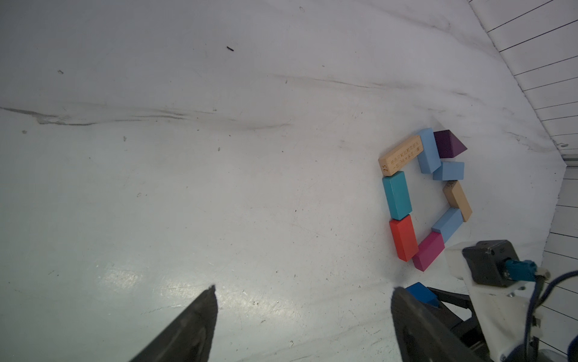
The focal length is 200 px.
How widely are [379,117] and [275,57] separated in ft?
0.525

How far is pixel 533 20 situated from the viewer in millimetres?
351

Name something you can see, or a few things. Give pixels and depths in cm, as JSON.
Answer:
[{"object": "heart", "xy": [397, 194], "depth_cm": 28.5}]

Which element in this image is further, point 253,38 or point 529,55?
point 529,55

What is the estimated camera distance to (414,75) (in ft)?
1.011

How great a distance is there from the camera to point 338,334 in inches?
10.93

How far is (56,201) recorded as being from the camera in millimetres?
152

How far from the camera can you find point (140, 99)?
16.9 cm

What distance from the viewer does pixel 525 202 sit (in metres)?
0.505

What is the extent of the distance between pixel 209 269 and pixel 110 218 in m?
0.093

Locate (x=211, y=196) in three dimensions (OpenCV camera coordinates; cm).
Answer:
(-8.2, 1.5, 19.8)

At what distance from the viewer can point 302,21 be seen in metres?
0.226

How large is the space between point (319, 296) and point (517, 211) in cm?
55.8

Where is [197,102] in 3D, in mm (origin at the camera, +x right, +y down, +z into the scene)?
(-91, -68, 187)

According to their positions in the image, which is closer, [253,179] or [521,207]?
[253,179]

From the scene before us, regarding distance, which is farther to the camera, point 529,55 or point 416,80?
point 529,55

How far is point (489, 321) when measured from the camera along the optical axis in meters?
0.176

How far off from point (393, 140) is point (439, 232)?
17.1 cm
